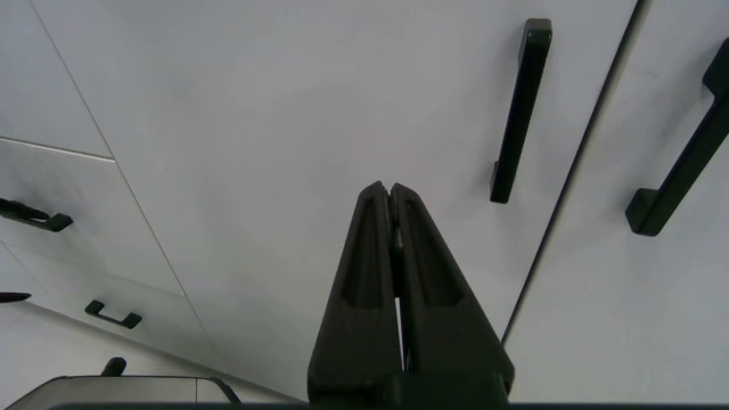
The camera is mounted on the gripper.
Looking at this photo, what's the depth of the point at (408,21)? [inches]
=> 7.1 in
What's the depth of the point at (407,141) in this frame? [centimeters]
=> 22.5 cm
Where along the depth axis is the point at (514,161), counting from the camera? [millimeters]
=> 193 mm
